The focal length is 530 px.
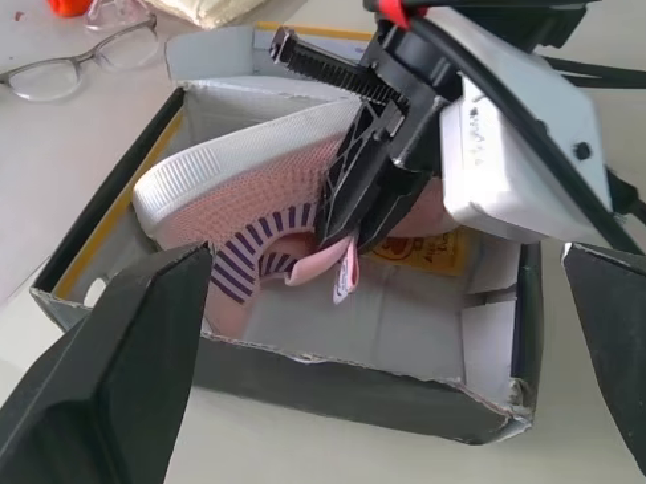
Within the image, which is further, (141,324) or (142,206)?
(142,206)

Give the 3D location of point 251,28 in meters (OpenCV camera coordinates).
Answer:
(-0.035, -0.105, 0.257)

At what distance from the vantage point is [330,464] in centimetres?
21.3

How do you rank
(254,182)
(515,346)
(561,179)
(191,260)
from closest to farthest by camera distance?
(191,260), (561,179), (515,346), (254,182)

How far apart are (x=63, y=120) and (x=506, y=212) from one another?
29.8 cm

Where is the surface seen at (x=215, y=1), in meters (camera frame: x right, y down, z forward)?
(-0.078, -0.176, 0.380)

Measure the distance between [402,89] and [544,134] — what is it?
58 millimetres

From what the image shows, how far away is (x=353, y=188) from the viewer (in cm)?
20.5

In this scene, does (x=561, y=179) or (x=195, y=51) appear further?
(x=195, y=51)

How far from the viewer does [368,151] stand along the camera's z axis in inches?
7.68

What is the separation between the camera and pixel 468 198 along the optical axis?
5.39 inches

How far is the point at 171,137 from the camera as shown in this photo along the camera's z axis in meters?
0.249

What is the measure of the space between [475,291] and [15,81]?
32.6cm

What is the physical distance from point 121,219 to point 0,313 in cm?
9.2

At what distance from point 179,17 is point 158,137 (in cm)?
20.1

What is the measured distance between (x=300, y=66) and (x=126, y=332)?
0.135 meters

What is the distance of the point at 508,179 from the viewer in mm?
128

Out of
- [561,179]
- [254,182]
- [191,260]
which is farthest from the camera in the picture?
[254,182]

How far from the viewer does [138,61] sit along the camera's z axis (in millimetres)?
366

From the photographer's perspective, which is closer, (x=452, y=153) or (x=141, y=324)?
(x=141, y=324)

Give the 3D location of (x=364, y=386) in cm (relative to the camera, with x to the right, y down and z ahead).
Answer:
(1.4, 4.9, 17.6)

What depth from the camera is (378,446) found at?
0.707 ft

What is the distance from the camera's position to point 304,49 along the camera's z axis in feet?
0.580
